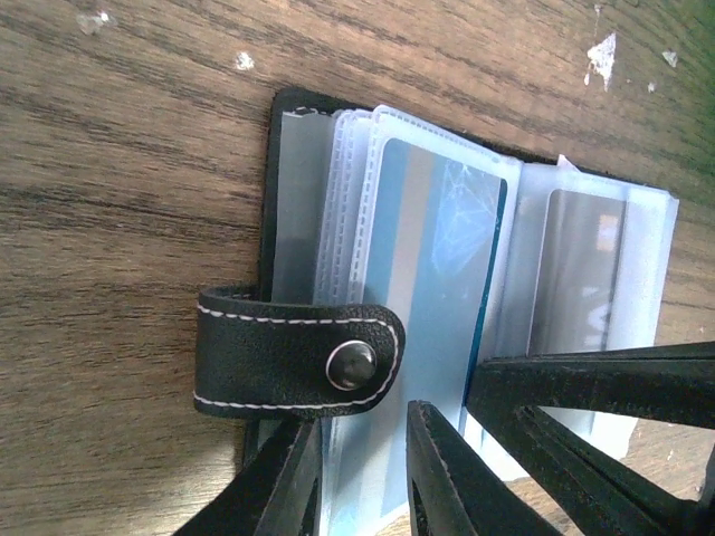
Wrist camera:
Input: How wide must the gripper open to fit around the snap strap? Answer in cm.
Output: 2.1 cm
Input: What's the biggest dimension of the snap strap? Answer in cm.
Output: 3.7 cm
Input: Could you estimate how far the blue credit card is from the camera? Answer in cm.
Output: 10.1 cm
